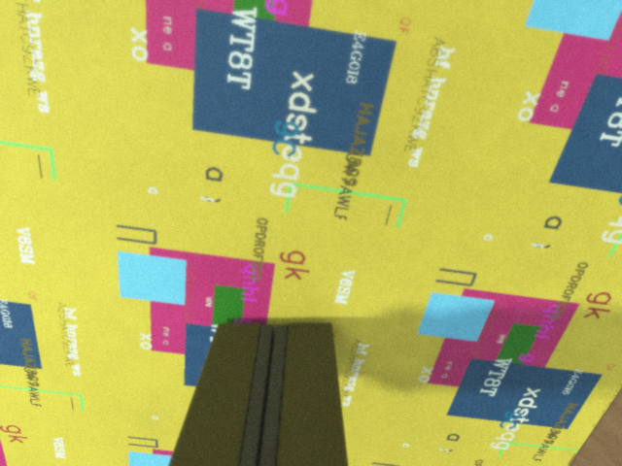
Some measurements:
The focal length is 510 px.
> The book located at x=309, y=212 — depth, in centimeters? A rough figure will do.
9 cm.
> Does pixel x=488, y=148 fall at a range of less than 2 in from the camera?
No.
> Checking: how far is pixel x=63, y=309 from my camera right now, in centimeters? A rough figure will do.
10 cm.
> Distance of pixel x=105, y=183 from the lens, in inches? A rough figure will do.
3 in.
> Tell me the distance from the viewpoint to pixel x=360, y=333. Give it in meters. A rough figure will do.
0.10 m.
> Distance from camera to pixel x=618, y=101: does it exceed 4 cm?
Yes.
